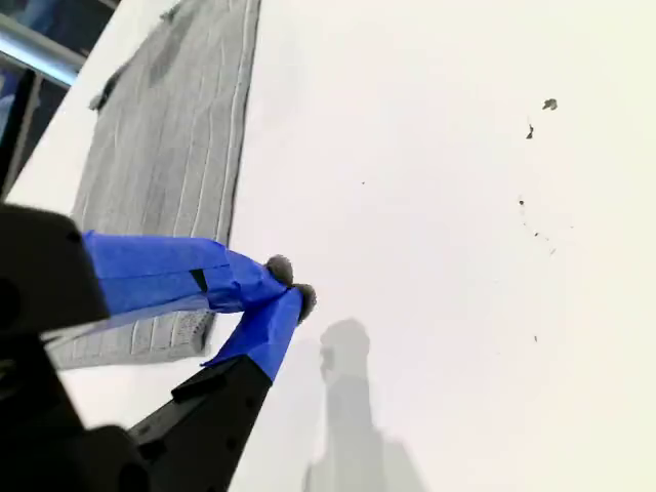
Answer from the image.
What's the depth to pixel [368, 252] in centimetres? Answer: ~16.2 centimetres.
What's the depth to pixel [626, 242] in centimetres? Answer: ~10.6 centimetres.
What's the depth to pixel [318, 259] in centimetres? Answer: ~18.0 centimetres.
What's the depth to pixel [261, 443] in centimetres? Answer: ~16.9 centimetres.
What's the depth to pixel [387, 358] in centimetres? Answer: ~14.3 centimetres.
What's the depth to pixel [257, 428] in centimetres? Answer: ~17.4 centimetres.
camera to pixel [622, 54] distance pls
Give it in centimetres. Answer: ~11.9 centimetres.
